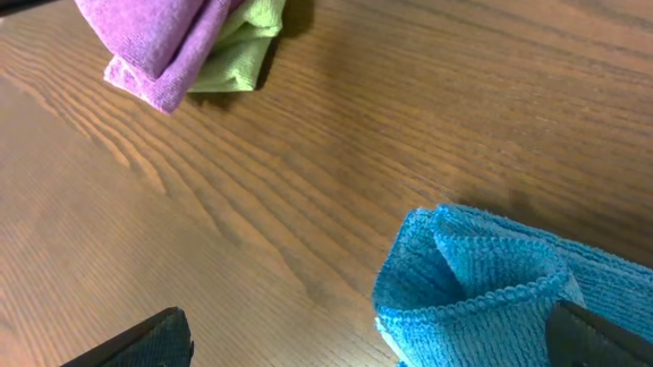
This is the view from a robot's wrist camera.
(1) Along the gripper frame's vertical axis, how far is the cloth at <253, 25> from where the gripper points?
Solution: Up by 76 mm
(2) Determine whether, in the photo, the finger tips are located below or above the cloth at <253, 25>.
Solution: Below
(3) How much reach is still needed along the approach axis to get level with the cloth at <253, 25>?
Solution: 228 mm
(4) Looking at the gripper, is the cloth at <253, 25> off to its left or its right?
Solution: Left
